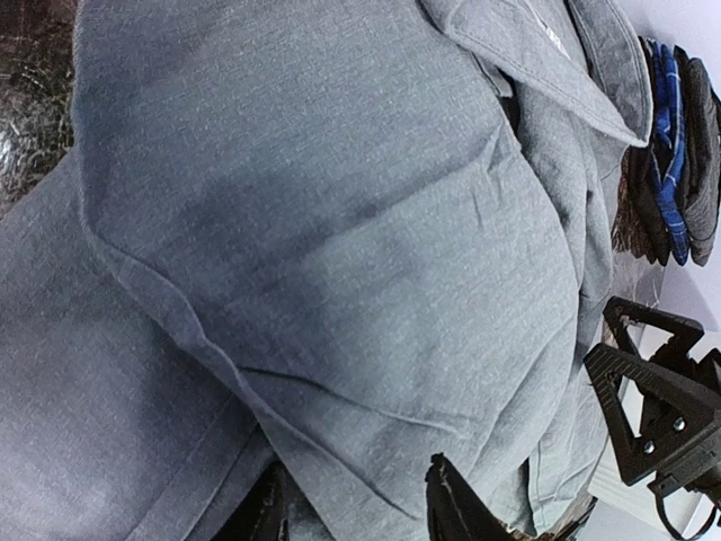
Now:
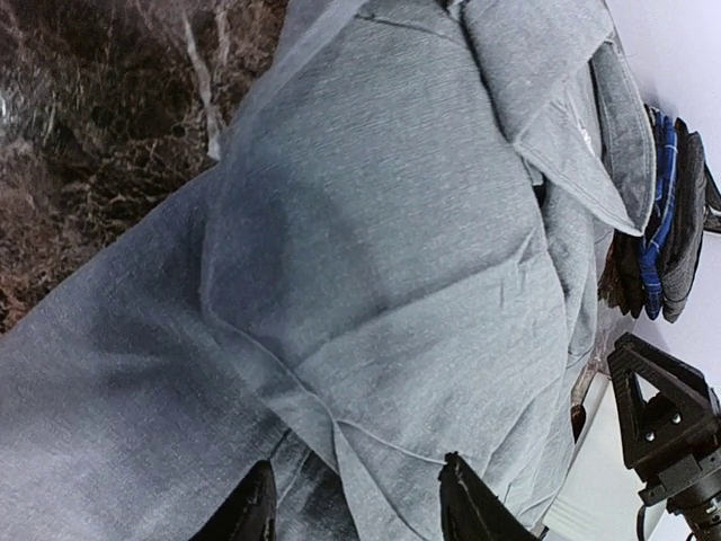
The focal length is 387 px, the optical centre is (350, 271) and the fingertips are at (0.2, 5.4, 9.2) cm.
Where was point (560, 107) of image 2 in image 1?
[508, 1]
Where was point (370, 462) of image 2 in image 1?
[338, 426]
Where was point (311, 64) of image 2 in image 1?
out of view
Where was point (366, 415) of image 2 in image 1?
[325, 368]
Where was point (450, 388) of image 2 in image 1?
[436, 334]
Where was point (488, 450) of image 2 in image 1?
[493, 408]
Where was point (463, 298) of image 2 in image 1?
[429, 217]
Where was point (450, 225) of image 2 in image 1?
[393, 132]
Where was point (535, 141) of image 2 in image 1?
[475, 28]
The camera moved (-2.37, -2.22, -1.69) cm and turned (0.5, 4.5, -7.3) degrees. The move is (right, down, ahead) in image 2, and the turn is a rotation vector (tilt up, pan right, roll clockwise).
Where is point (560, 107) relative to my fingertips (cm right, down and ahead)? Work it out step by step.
Same point in image 1: (508, 1)
Lens distortion: too large to triangulate
Depth by eye ≈ 12.7 cm
Right of the camera ≈ 8.2 cm
Down from the camera ≈ -6.4 cm
From the fingertips = (right, down, depth) - fingertips = (8.2, -6.4, 12.7) - (0.2, 5.4, 9.2) = (8.0, -11.8, 3.5) cm
Between the fingers? no
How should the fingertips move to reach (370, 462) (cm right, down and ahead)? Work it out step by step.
Same point in image 1: (338, 426)
Lens distortion: noticeable, but triangulation still works here
Corrected for the turn = (338, 426) rotated by (-0.5, -4.5, 7.3) degrees = (287, 426)
Shift in x = 287 - 370 = -83 px
Pixels from centre = 287 - 350 = -63 px
Depth = (focal length · move right - pixels from centre · move ahead) / shift = (387 · (-2.37) - (-63) · (-1.69)) / (-83) = (-917.19 - 106.47) / (-83) = -1023.66 / (-83) = 12.3 cm
Right of the camera ≈ 0.7 cm
Down from the camera ≈ 6.6 cm
From the fingertips = (right, down, depth) - fingertips = (0.7, 6.6, 12.3) - (0.2, 5.4, 9.2) = (0.5, 1.2, 3.1) cm
Between the fingers? no
